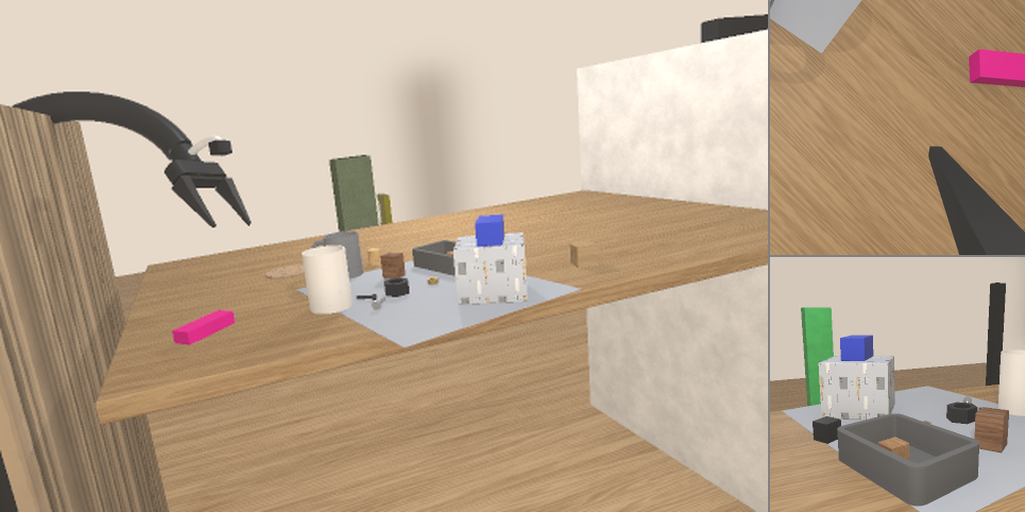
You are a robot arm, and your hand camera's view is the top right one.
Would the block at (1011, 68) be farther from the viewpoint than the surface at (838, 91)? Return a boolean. True
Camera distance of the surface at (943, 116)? 28.1 cm.
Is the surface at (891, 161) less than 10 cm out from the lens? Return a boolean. False
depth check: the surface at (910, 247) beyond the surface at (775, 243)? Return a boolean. True
